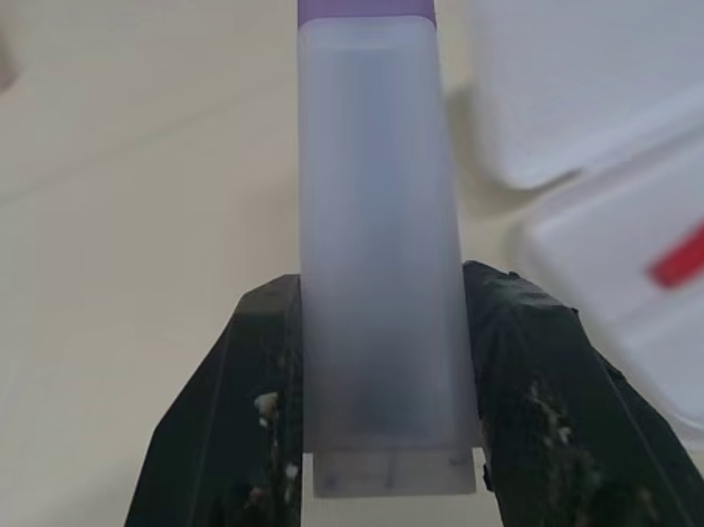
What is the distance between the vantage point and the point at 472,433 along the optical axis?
0.284 feet

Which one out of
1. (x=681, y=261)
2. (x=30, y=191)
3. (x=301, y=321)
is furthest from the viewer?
(x=30, y=191)

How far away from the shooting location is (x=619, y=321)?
0.206 m

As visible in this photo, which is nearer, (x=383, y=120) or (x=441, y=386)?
(x=441, y=386)

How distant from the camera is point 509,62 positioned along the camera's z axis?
19.5 cm

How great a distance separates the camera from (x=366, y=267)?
0.313ft

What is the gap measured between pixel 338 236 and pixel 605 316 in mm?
141

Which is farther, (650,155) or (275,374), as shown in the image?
(650,155)

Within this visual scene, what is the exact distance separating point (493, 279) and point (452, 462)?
2.7 cm

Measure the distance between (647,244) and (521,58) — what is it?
0.080 m

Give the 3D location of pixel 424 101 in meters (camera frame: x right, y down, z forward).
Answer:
(0.013, -0.029, 0.110)

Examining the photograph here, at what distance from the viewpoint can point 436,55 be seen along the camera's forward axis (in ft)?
0.378

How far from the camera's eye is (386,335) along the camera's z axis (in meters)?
0.091

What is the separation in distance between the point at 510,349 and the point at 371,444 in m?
0.024

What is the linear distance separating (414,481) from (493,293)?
0.092 ft

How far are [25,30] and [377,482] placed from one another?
33.6 cm

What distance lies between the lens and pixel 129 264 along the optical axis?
23.9 cm

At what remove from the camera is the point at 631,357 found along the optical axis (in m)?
0.200

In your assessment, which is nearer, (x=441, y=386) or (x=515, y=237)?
(x=441, y=386)

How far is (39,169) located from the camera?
0.887ft

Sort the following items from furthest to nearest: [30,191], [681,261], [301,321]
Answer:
[30,191] → [681,261] → [301,321]

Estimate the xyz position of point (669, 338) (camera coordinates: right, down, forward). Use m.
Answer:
(0.102, 0.024, 0.202)

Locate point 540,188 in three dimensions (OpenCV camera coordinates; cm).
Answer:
(6.9, -2.8, 22.7)
